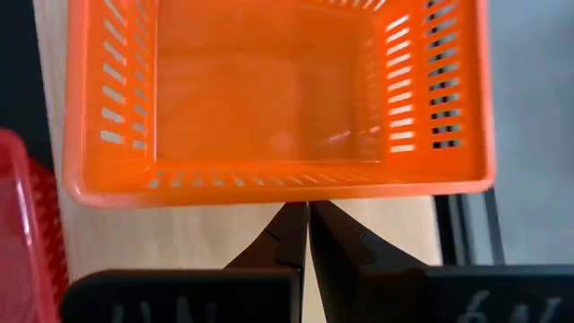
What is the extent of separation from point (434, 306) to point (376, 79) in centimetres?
15.1

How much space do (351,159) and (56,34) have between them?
15.1cm

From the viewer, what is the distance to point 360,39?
16.9 cm

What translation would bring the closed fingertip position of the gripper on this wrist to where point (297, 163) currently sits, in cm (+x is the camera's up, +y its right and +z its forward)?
(1.7, -0.5, 4.7)

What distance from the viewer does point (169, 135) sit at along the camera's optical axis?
0.143m

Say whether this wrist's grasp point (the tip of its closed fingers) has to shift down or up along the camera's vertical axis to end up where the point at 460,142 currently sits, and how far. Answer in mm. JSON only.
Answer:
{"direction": "up", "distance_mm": 26}

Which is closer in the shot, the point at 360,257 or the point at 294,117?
the point at 360,257

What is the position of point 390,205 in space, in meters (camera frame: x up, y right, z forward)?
(-0.026, 0.061, 0.172)

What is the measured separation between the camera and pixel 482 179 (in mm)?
115

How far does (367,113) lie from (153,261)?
0.133 m

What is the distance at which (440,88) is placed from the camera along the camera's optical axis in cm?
13.6

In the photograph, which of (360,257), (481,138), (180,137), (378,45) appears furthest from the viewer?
(378,45)

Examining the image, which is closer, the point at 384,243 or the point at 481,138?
the point at 384,243

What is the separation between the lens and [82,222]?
122mm

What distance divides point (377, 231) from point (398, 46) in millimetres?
104

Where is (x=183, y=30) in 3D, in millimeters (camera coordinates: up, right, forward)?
(65, -52, 147)

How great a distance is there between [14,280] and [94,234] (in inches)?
2.23

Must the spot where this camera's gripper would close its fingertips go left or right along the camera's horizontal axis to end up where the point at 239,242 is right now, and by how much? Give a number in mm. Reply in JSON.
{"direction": "left", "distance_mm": 33}

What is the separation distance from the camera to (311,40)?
162 millimetres

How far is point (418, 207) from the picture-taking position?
0.582 ft

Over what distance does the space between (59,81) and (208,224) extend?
8.9 centimetres

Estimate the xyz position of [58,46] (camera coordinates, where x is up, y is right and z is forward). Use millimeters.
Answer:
(48, -97, 123)

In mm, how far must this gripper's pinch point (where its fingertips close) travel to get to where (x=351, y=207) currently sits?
61

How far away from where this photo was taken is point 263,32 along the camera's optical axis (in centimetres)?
15.6

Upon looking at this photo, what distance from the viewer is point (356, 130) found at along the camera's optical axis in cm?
16.6

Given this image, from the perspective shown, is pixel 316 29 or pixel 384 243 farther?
pixel 316 29

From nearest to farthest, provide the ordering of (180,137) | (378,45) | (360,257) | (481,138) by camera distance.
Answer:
(360,257)
(481,138)
(180,137)
(378,45)
